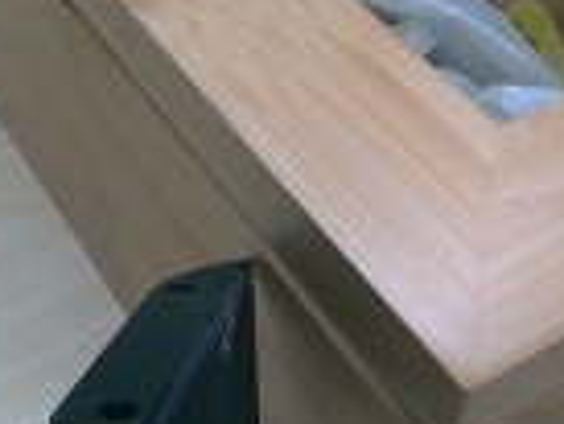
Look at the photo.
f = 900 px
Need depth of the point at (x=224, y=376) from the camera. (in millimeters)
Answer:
82
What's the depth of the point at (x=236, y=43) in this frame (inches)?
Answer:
3.6
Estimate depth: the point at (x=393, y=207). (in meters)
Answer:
0.076
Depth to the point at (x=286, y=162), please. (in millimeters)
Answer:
80
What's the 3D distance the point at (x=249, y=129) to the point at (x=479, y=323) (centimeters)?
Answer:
2.8
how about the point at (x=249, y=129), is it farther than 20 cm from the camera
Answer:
No.
